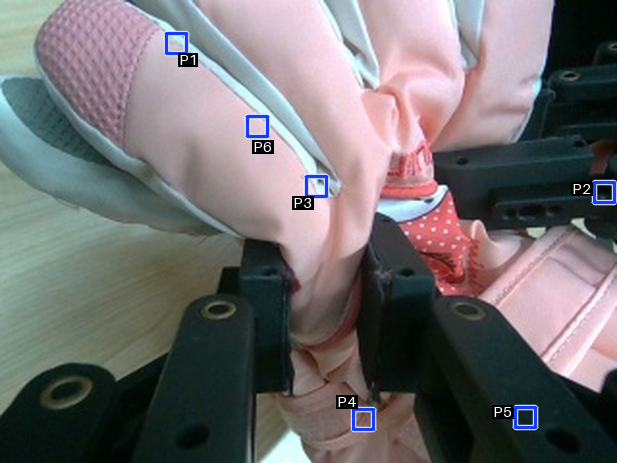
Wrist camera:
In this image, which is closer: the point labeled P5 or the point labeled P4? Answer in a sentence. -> It's the point labeled P5.
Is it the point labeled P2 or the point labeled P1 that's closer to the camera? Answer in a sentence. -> The point labeled P1 is closer to the camera.
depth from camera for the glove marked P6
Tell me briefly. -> Approximately 7.3 centimeters.
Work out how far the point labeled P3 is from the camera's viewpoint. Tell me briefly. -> 8.3 centimeters, roughly.
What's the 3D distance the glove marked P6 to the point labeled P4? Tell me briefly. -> roughly 7.0 centimeters
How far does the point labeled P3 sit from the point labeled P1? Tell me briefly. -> About 3.6 centimeters, straight-line.
